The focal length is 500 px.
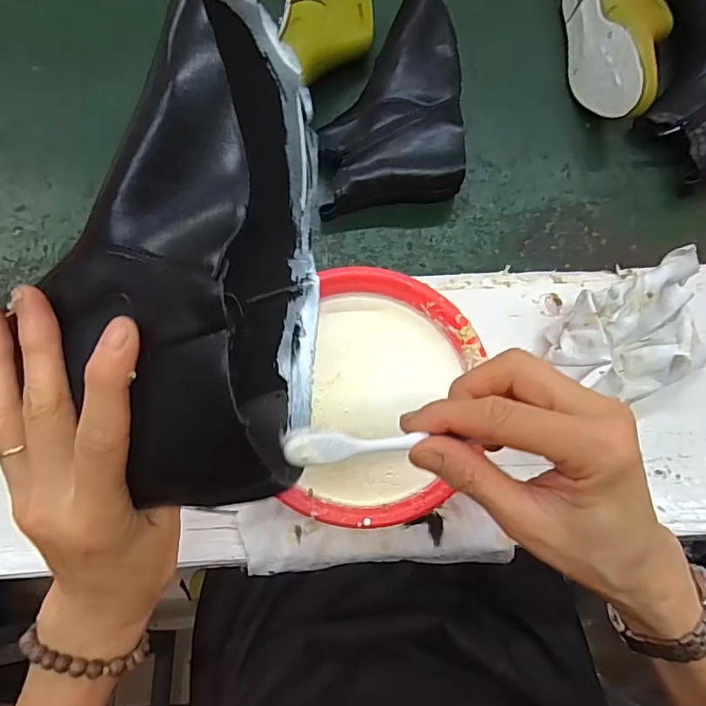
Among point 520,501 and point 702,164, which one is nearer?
point 520,501

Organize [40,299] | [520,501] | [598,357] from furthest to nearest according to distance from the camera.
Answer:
[598,357] → [520,501] → [40,299]

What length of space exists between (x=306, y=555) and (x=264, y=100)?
0.326 metres

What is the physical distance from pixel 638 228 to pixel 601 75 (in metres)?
0.176

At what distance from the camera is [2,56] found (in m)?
0.616

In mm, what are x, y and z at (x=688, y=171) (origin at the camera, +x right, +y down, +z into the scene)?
(354, -192, 557)

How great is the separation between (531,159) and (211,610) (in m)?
0.588

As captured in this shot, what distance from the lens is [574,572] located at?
0.775ft

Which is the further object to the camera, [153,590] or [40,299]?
[153,590]

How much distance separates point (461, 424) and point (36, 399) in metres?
0.189

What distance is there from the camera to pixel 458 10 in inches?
25.87

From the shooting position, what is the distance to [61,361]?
215mm

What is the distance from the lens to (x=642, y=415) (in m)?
0.445

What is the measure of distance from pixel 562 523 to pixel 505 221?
0.392 metres

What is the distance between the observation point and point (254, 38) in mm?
254

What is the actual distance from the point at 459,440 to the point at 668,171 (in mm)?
501

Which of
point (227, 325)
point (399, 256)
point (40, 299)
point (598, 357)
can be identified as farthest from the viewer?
point (399, 256)

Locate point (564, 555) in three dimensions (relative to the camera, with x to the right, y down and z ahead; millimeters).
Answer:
(95, 92, 232)

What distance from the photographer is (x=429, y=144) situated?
20.39 inches

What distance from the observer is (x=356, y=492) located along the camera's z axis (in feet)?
1.204

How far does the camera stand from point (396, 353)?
0.407 meters

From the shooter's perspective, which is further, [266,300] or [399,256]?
[399,256]

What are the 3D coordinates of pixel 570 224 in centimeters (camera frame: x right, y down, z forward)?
(23.1, -13.7, 55.2)
